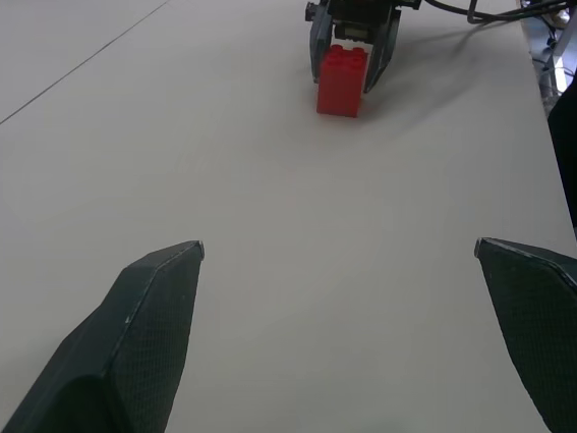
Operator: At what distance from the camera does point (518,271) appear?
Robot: That's 8.1 cm.
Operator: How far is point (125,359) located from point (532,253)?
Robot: About 7.9 cm, straight-line.
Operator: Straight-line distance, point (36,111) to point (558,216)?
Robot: It comes to 36.6 cm.
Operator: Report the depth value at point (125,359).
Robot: Looks like 6.1 cm.
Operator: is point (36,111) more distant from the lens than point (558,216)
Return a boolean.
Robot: true
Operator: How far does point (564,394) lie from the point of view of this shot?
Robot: It's roughly 6.8 cm from the lens.
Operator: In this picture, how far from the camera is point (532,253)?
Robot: That's 8.1 cm.
